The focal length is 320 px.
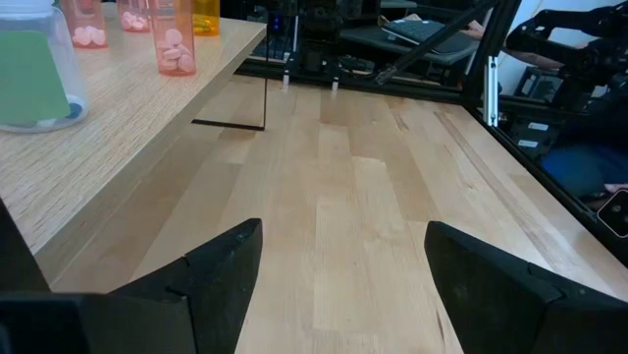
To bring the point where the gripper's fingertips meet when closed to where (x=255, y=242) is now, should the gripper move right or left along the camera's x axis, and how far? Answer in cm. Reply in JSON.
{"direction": "left", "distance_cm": 2.9}

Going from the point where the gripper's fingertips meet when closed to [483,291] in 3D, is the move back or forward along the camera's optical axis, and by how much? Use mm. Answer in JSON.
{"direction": "back", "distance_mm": 36}

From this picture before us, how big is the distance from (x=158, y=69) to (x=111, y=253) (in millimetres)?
160

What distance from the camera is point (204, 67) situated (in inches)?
8.71

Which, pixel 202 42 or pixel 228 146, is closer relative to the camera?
pixel 202 42

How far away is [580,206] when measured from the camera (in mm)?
425

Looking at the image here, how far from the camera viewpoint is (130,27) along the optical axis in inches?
11.02

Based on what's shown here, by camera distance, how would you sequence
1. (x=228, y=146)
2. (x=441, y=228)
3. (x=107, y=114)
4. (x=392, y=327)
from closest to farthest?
(x=441, y=228)
(x=107, y=114)
(x=392, y=327)
(x=228, y=146)

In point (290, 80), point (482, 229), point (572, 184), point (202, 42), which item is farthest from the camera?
point (290, 80)

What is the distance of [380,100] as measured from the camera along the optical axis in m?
0.723

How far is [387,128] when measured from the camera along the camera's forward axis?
58.7 centimetres

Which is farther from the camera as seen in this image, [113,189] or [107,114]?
[107,114]

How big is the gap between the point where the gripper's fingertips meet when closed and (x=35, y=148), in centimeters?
11.5

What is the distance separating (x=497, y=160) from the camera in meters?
0.532

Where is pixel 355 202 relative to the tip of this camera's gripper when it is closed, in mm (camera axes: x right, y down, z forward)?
(35, 6, 264)

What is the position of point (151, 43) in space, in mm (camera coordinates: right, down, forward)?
(-134, -111, 255)

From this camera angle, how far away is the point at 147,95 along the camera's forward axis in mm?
168

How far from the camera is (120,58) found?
0.698 ft

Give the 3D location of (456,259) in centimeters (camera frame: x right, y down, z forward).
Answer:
(3.7, 2.1, 8.5)

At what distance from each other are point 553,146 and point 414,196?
0.616m

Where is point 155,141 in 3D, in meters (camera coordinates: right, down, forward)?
(-0.068, -0.017, 0.133)

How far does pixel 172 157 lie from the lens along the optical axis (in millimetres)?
400

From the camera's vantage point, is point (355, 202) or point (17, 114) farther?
point (355, 202)

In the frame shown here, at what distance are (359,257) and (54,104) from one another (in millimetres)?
249

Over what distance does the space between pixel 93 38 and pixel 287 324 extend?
0.813 feet

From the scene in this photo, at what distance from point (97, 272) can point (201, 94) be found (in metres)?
0.169

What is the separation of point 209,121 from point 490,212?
42.5cm
